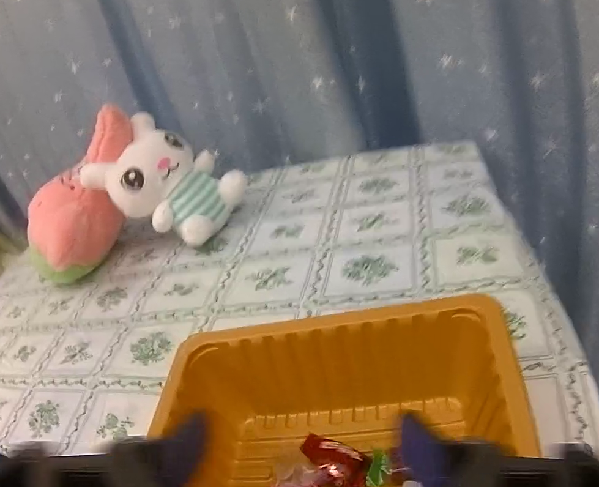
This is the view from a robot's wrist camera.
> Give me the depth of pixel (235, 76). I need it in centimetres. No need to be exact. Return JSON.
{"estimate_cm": 76}
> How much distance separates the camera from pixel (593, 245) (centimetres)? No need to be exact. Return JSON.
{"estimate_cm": 66}
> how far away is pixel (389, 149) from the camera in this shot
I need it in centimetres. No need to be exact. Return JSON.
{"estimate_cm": 66}
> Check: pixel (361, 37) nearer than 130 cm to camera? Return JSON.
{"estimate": true}
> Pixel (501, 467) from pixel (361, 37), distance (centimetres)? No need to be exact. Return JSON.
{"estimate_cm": 67}
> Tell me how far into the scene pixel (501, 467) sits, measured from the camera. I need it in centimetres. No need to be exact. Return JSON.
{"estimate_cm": 7}
